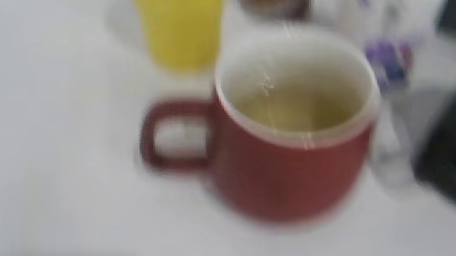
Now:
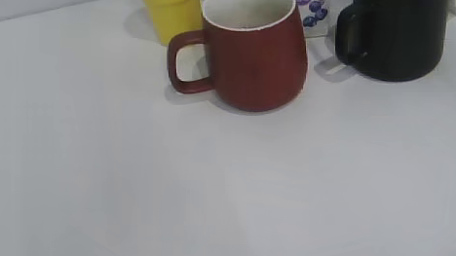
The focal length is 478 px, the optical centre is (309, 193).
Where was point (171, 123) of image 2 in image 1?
[132, 217]
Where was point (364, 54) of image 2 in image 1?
[455, 176]
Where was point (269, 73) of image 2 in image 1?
[304, 199]
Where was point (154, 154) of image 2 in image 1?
out of view
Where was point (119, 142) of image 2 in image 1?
[39, 238]
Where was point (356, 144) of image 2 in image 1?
out of view
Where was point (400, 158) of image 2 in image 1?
out of view
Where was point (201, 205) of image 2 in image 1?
out of view
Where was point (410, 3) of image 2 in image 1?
out of view
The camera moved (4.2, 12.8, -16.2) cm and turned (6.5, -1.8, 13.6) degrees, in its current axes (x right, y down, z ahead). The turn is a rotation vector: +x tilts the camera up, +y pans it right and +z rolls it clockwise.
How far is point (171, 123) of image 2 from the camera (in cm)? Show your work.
In image 1: (132, 217)
Lens distortion: small
With the camera's turn undone = (132, 217) rotated by (-6.5, 1.8, -13.6) degrees = (163, 311)
Shift in y = 311 - 123 = 188 px
Pixels from centre = 311 - 193 = 118 px
Depth = (focal length * move down - pixels from centre * move ahead) / shift = (478 * 12.8 - 118 * (-16.2)) / 188 = (6118.4 - (-1911.6)) / 188 = 8030 / 188 = 42.7 cm
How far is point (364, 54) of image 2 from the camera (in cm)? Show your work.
In image 1: (455, 176)
Lens distortion: small
With the camera's turn undone = (455, 176) rotated by (-6.5, 1.8, -13.6) degrees = (469, 194)
Shift in y = 194 - 54 = 140 px
Pixels from centre = 194 - 193 = 1 px
Depth = (focal length * move down - pixels from centre * move ahead) / shift = (478 * 12.8 - 1 * (-16.2)) / 140 = (6118.4 - (-16.2)) / 140 = 6134.6 / 140 = 43.8 cm
